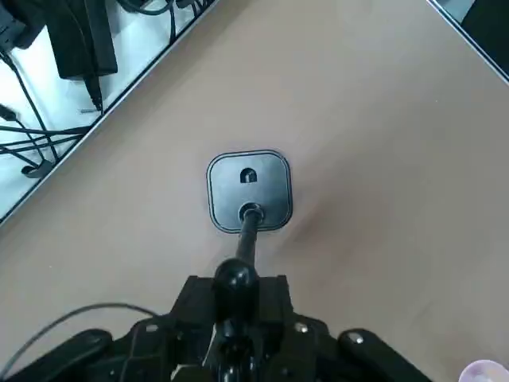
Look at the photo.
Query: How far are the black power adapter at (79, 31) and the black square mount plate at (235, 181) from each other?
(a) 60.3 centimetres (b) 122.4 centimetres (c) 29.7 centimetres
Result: (c)
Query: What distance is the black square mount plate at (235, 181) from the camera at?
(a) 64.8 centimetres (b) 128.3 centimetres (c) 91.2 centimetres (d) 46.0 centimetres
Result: (d)
